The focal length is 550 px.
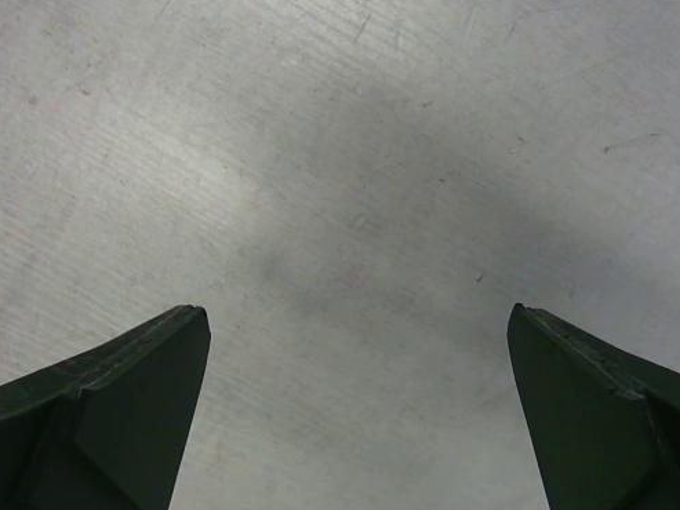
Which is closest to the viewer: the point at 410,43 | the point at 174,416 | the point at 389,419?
the point at 174,416

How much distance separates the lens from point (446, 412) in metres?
0.236

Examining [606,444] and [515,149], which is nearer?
[606,444]

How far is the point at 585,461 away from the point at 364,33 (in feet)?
0.504

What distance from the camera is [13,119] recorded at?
20.4 centimetres

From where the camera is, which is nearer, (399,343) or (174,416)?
(174,416)

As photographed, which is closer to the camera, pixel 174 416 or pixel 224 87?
pixel 174 416

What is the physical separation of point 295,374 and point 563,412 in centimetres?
14.2

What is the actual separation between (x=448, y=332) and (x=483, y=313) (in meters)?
0.016

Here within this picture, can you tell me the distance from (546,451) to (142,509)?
8.4cm

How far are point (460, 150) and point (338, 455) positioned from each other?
14.3 cm

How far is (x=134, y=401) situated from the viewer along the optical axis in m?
0.102

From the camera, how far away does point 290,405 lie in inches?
9.34

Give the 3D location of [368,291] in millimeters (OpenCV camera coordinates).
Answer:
(12, 15, 220)

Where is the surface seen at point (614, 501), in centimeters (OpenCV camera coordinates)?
(4.4, 4.0, 8.6)

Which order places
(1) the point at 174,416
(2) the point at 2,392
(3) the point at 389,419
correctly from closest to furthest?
(2) the point at 2,392 < (1) the point at 174,416 < (3) the point at 389,419

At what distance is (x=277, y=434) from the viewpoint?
242 mm

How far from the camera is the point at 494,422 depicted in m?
0.237

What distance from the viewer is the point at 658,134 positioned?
19.8 centimetres

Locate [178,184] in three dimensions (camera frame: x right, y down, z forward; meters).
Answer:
(-0.062, -0.027, 0.210)

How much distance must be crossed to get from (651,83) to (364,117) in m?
0.106

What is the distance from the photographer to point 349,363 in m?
0.230

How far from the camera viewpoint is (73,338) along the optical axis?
0.231 metres
